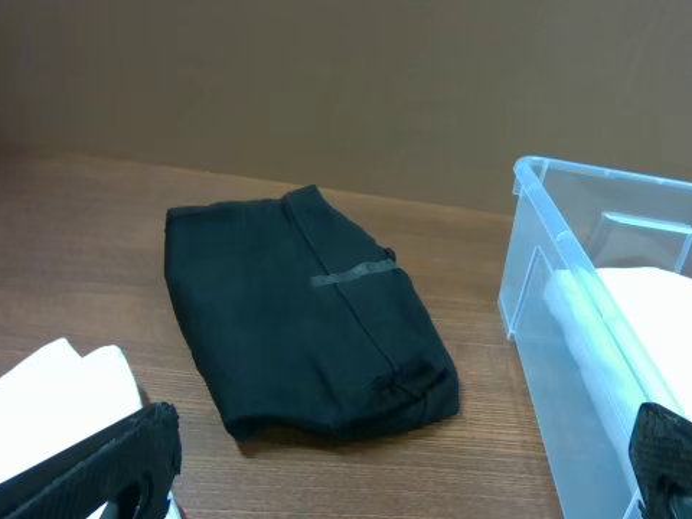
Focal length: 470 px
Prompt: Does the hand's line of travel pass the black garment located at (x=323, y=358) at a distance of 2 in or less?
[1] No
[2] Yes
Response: [1] No

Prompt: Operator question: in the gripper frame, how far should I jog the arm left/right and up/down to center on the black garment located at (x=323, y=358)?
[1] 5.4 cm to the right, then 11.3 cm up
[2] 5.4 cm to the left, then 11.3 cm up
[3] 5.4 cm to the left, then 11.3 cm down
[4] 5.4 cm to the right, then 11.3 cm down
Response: [3] 5.4 cm to the left, then 11.3 cm down

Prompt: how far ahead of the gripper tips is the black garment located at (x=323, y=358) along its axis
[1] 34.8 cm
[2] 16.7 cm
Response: [2] 16.7 cm

